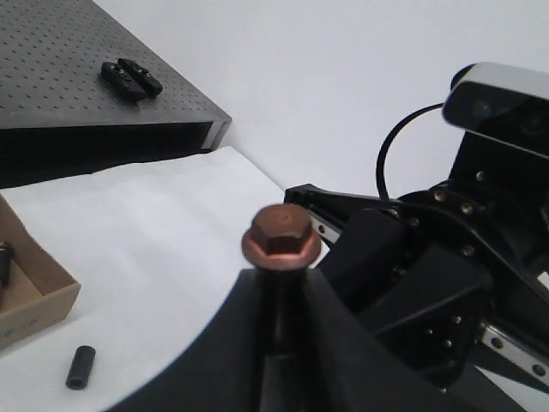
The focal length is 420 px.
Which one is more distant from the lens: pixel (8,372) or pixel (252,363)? pixel (8,372)
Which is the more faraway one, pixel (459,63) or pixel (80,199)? pixel (459,63)
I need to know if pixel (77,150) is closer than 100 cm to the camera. yes
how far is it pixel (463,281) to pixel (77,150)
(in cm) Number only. 59.3
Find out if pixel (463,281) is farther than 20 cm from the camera no
